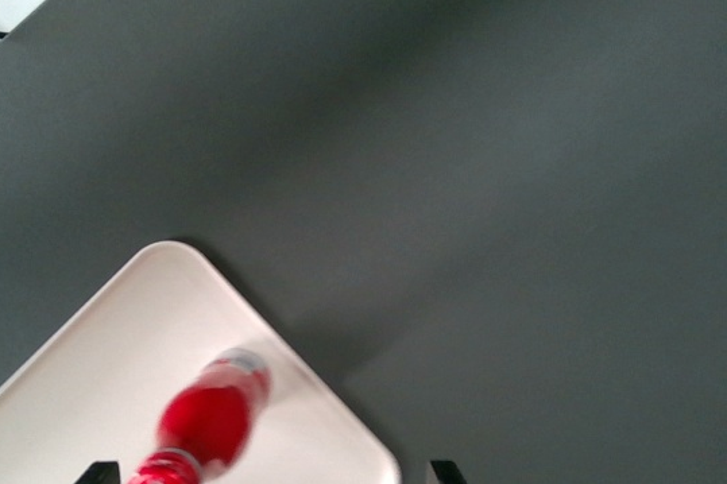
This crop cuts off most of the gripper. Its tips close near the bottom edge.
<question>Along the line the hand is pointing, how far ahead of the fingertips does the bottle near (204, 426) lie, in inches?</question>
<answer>About 4.1 inches</answer>
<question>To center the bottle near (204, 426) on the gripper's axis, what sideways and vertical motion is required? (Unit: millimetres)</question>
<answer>Left: 40 millimetres; down: 29 millimetres</answer>
